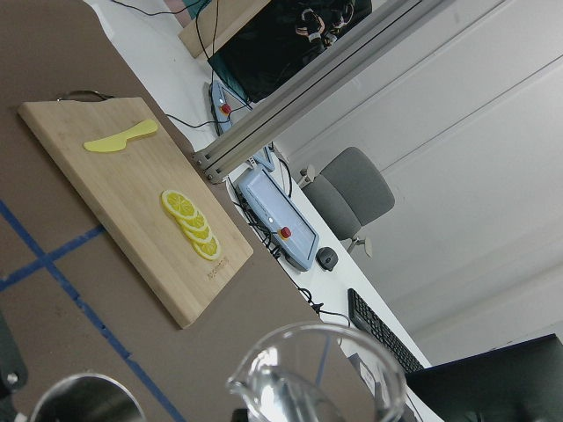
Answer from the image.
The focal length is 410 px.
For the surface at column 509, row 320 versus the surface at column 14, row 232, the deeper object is the surface at column 509, row 320.
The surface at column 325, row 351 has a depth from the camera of 22.6 centimeters.
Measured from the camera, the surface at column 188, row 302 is 51.7 centimeters away.
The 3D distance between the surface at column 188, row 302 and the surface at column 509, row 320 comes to 220.2 centimeters.
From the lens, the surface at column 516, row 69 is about 225.0 centimeters away.
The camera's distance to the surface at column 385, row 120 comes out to 250.4 centimeters.
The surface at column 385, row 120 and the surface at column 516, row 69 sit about 74.6 centimeters from each other.
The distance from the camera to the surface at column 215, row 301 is 59.0 centimeters.
